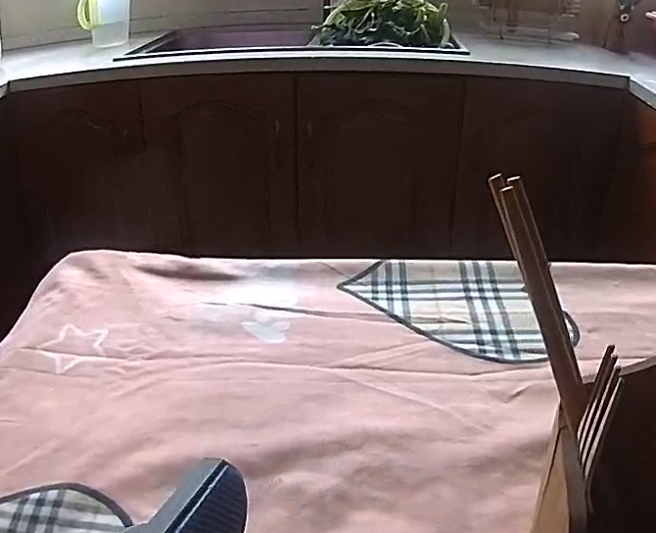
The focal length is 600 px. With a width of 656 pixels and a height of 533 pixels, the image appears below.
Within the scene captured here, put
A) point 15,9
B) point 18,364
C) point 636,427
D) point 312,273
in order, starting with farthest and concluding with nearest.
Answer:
1. point 15,9
2. point 312,273
3. point 18,364
4. point 636,427

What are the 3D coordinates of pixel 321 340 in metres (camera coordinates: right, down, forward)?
(-0.005, 0.055, 0.452)

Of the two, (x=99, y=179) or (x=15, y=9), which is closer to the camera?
(x=99, y=179)

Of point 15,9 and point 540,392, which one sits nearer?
point 540,392

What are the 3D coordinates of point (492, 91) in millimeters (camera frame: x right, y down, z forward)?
(333, -370, 1198)

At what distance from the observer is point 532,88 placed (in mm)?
1186

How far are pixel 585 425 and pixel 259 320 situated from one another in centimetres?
32.7

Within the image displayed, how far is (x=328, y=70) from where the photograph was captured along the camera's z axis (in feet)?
3.961

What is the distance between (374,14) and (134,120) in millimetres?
616

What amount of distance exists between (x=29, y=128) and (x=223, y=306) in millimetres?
1097

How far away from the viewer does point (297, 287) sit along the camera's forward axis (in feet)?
1.701

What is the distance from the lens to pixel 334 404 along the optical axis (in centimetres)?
38.9

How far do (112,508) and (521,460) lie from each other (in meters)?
0.245

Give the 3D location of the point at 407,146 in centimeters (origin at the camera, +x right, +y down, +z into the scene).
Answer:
(16.6, -25.8, 127.8)

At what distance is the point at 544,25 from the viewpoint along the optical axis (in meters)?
1.471

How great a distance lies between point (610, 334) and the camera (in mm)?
440

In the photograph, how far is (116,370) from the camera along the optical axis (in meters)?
0.427

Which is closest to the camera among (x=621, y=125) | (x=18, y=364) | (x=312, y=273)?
(x=18, y=364)

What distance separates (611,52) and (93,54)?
53.74 inches

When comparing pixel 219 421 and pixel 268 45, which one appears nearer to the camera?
pixel 219 421

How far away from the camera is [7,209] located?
131.5 centimetres

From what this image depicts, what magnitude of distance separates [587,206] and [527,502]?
3.738ft

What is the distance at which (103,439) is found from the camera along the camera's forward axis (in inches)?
14.33
